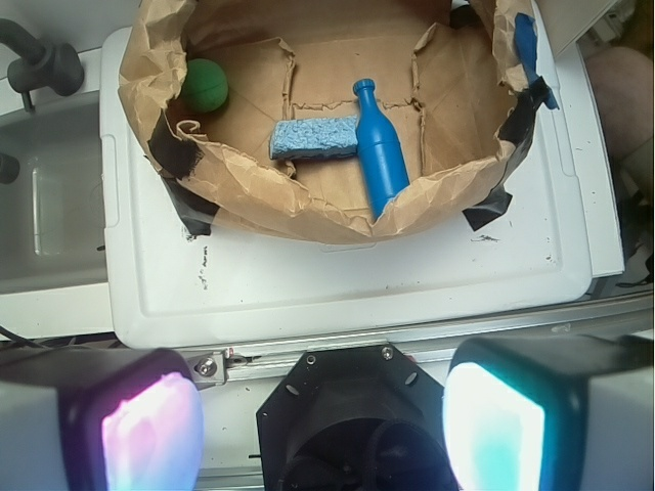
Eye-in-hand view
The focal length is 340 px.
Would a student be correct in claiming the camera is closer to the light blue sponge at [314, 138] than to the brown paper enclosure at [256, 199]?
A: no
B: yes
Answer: A
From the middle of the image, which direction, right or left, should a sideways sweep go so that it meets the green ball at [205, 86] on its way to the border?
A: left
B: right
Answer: A
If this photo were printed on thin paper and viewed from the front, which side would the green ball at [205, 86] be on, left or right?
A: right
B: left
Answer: B
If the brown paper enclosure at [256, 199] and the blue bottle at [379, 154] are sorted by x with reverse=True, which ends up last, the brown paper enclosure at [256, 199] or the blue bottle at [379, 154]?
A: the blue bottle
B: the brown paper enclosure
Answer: B
